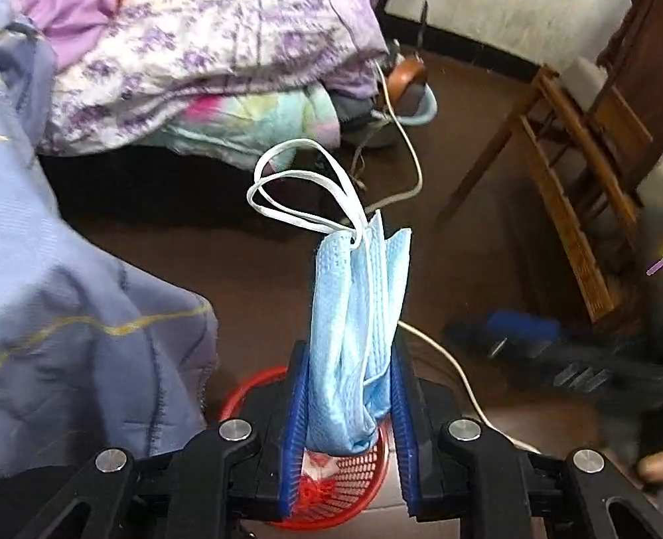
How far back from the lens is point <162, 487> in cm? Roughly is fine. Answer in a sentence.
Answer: It's about 6cm away.
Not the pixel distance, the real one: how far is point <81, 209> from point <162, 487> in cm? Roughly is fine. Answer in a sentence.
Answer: They're about 84cm apart.
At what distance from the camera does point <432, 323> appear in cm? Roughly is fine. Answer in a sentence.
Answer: It's 81cm away.
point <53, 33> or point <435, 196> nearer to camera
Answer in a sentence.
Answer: The closer one is point <53, 33>.
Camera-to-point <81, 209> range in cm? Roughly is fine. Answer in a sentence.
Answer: I'd estimate 73cm.
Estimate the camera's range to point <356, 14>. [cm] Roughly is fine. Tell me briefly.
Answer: 51cm or so.
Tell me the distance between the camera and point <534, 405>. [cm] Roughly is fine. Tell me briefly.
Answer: Estimated at 76cm.
